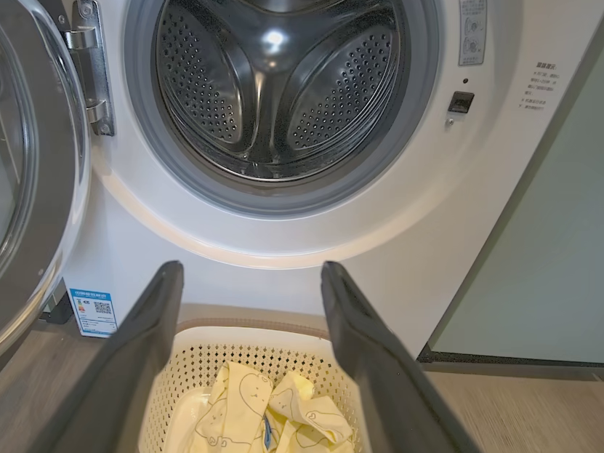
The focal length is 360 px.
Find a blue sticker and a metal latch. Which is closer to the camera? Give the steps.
Blue sticker: at (91, 303), depth ≈ 58.4 cm
Metal latch: at (85, 34), depth ≈ 34.7 cm
Depths: 34.7 < 58.4
Closer to the camera: metal latch
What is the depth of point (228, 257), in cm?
50.8
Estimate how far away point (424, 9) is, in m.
0.326
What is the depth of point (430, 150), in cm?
40.7
